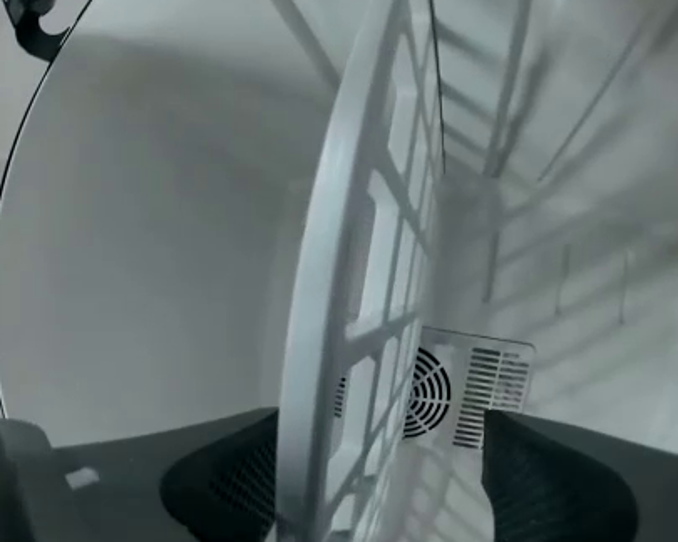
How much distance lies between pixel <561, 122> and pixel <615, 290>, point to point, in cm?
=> 13.9 centimetres
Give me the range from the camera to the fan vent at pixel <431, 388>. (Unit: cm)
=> 17.0 centimetres
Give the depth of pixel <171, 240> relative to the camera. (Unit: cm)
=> 15.2 centimetres
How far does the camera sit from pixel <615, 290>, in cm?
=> 12.2 centimetres
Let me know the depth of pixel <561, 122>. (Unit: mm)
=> 87 millimetres
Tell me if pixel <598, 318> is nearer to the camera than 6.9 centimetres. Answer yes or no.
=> No
